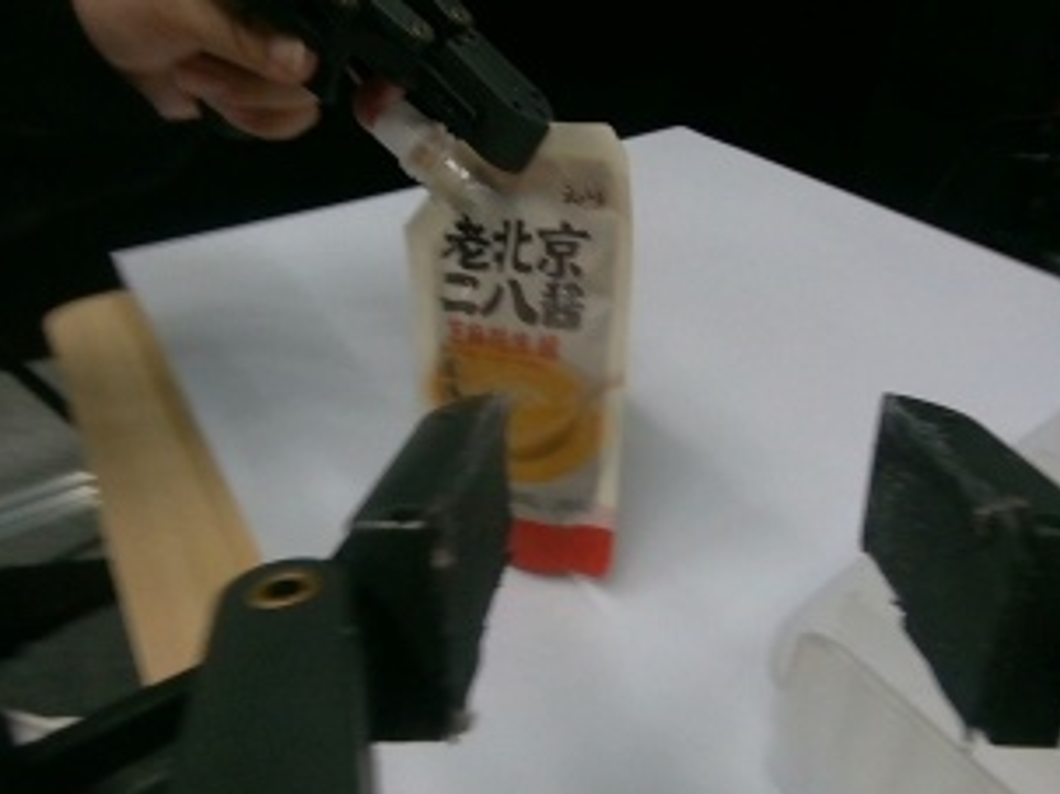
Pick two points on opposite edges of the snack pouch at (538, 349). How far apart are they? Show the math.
Actual size ~ 7.3 cm
Edges: (418, 349), (624, 349)
Size in the image = 624 - 418 = 206 px
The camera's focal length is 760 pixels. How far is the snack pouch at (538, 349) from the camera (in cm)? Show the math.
Distance = focal length * actual size / size in the image = 760 * 7.3 / 206 = 26.9 cm
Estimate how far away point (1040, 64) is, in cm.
148.1
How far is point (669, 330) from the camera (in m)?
0.444
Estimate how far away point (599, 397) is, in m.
0.260
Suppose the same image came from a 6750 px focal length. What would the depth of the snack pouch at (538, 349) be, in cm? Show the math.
Distance = focal length * actual size / size in the image = 6750 * 7.3 / 206 = 239.2 cm
